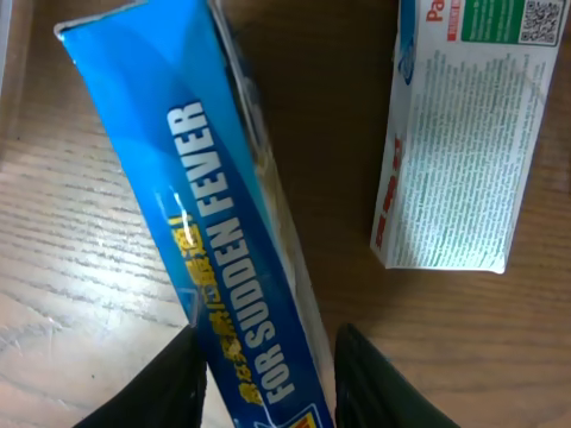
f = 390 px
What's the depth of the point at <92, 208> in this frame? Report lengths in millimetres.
175 mm from the camera.
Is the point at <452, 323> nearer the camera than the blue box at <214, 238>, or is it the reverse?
The blue box at <214, 238>, by the look of it.
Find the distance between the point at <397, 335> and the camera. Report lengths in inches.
The depth is 7.7 in.
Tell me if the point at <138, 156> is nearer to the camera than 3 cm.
no
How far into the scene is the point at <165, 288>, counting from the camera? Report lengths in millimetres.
It's roughly 188 mm from the lens.
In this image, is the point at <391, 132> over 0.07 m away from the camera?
yes
